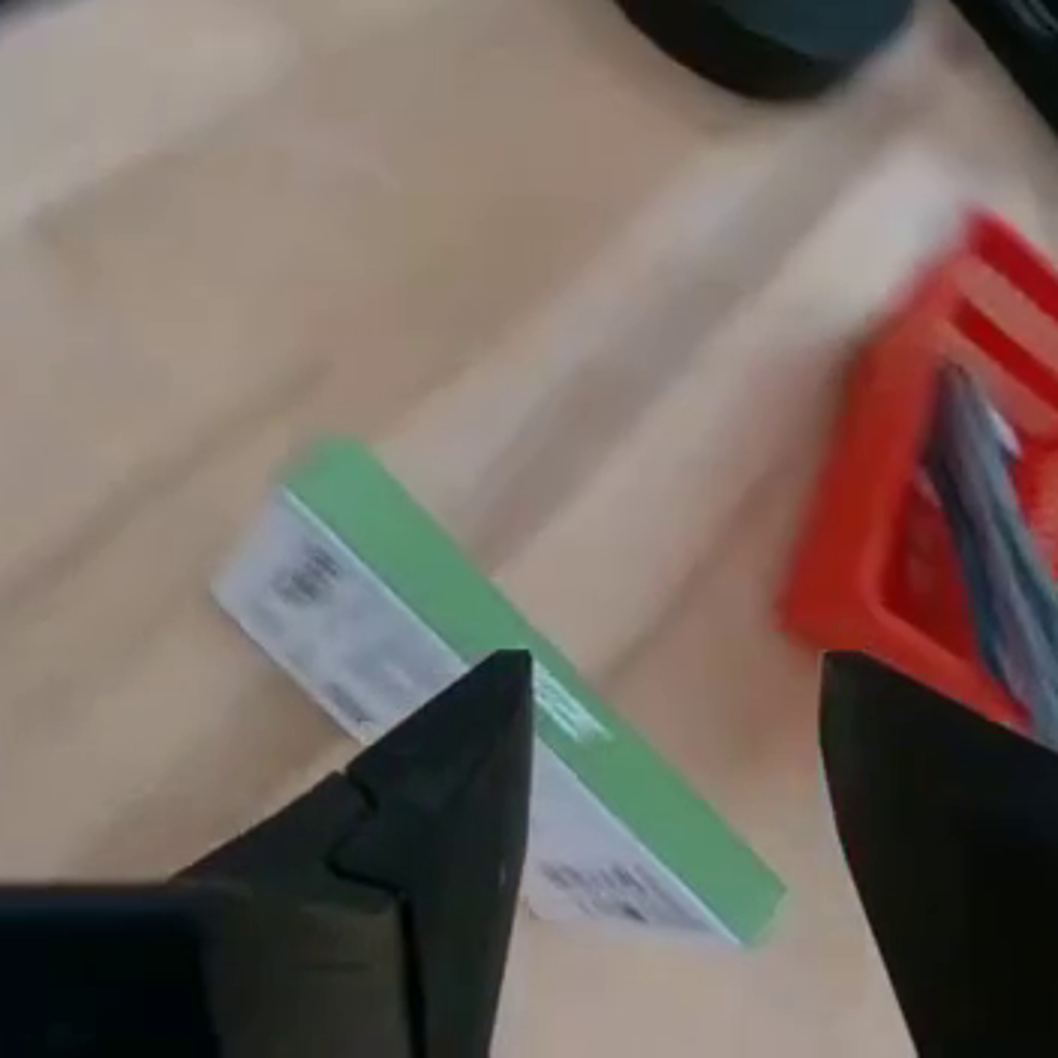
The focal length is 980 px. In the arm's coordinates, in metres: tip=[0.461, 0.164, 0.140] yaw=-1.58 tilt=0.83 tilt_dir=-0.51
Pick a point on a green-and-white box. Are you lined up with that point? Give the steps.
Green-and-white box: pixel (404, 632)
Where the gripper would land if lowered straight down: (341, 785)
Gap right in the picture ~ -0.010 m, ignoring height (the point only appears right of the landing spot because of the viewpoint)
Gap up in the picture ~ 0.020 m
Picture right, in the arm's axes = (cos(yaw), sin(yaw)) = (cos(-1.58), sin(-1.58)) = (-0.009, -1.000)
Picture up, in the arm's axes = (-sin(yaw), cos(yaw)) = (1.000, -0.009)
Move = gap right * picture right + gap up * picture up = -0.010 * (-0.009, -1.000) + 0.020 * (1.000, -0.009) = (0.020, 0.010) m
Target = tip + move = (0.461, 0.164) + (0.020, 0.010) = (0.481, 0.174) m
Distance to move = sqrt(0.020**2 + 0.010**2) = 0.022 m
Lined up (within 0.02 m)? 0.022 >= 0.02, so no
